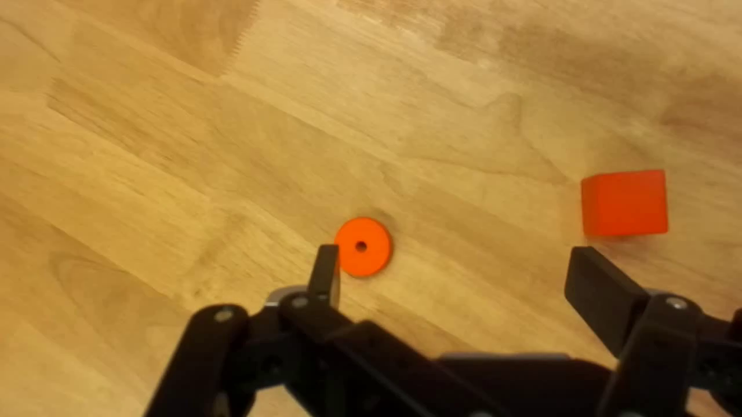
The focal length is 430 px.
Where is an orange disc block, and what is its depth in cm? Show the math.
Location: (371, 249)
Endpoints: (357, 217), (371, 276)
Size in the image = sqrt((371 - 357)**2 + (276 - 217)**2) = 61 px
Actual size ~ 3.8 cm
Depth = focal length * actual size / size in the image = 430 * 3.8 / 61 = 26.8 cm
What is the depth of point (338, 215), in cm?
27.8
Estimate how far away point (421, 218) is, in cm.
26.8
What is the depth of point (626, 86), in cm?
24.7
